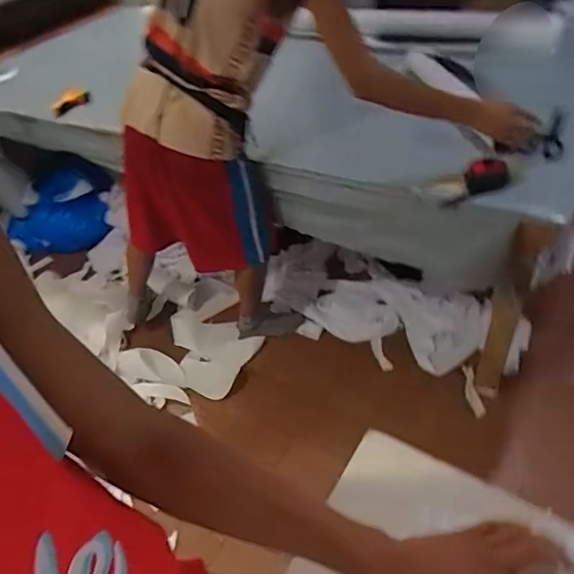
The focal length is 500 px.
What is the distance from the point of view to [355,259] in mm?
2251

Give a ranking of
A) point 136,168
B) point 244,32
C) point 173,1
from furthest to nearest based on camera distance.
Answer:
point 136,168 > point 173,1 > point 244,32

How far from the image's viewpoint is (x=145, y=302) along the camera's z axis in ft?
5.974

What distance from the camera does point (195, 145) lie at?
3.964ft

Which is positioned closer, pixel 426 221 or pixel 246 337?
pixel 426 221

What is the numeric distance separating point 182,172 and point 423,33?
3.349 ft

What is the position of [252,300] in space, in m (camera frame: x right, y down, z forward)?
(-0.123, 0.047, 1.790)

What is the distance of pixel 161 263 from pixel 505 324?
1427 millimetres

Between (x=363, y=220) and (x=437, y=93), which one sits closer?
(x=437, y=93)

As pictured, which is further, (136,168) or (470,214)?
(136,168)

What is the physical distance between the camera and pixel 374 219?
4.197 ft

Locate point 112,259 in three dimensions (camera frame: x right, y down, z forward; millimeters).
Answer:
(-732, -114, 2086)

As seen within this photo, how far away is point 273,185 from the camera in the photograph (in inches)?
52.92

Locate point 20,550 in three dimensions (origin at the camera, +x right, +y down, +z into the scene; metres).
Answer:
(-0.118, 0.117, 0.220)

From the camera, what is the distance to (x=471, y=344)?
1.623 m

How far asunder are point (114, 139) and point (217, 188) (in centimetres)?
66.2

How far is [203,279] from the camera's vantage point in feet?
6.940

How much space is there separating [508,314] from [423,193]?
0.617 metres

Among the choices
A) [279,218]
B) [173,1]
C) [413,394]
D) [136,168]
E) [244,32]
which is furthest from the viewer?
[413,394]

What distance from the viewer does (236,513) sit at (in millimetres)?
401

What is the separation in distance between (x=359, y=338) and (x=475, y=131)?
89.0 cm

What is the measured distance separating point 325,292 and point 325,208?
24.59 inches

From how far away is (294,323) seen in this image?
1858 mm
